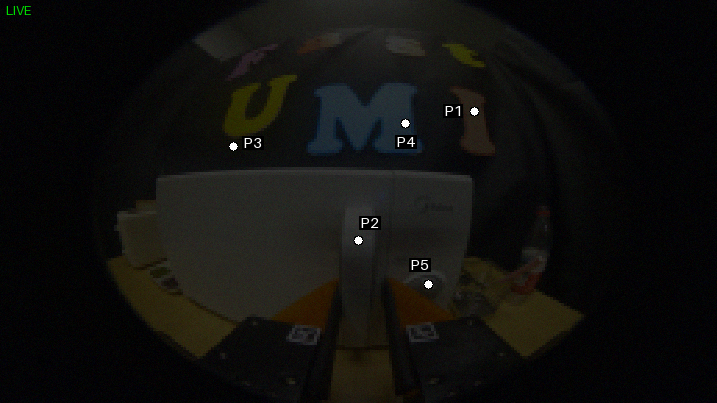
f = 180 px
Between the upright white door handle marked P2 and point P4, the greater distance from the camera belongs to point P4.
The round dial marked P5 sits 12.8 centimeters from the camera.
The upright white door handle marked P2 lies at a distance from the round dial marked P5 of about 7.7 centimeters.
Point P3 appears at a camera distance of 47.6 centimeters.
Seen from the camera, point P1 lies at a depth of 43.0 centimeters.
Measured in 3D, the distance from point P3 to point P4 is 56.3 centimeters.
